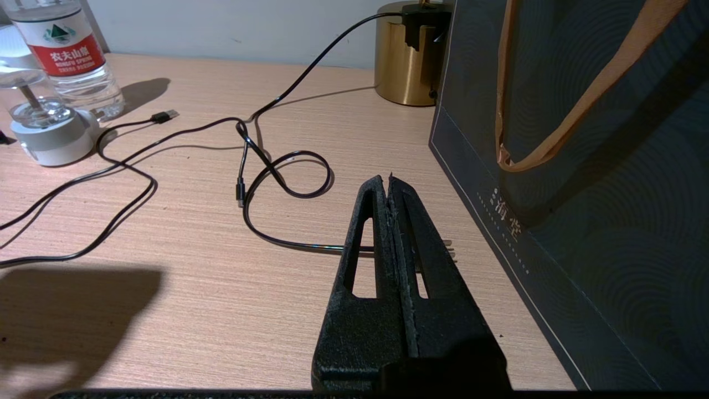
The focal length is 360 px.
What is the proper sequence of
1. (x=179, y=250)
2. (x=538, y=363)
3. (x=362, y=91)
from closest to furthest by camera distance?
(x=538, y=363)
(x=179, y=250)
(x=362, y=91)

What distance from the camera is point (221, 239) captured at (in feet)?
1.015

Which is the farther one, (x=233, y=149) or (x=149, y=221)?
(x=233, y=149)

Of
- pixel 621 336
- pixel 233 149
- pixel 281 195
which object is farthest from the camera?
pixel 233 149

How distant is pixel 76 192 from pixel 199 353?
0.239m

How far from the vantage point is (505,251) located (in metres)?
0.285

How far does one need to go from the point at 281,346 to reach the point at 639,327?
0.664 feet

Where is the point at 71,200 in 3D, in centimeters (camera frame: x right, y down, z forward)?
(-27.8, 0.0, 34.5)

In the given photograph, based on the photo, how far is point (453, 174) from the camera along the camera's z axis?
1.162ft

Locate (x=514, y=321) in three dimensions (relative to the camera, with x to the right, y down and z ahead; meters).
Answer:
(0.114, 0.088, 0.258)

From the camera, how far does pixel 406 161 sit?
39.5 cm

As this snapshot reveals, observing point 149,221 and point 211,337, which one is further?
point 149,221

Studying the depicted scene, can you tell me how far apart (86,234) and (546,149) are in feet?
1.196

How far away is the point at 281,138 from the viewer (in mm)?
425

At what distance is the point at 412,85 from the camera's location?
466 mm

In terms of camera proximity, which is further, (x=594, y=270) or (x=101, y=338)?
(x=101, y=338)

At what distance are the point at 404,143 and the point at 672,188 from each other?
0.291m

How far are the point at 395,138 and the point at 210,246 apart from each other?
239 mm

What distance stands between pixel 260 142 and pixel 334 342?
14.92 inches

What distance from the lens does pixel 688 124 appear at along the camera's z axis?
13.8 cm

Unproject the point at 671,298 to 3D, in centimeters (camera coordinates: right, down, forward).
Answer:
(13.7, 4.3, 15.5)

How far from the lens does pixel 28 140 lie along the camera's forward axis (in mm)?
359

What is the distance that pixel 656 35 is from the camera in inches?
4.67
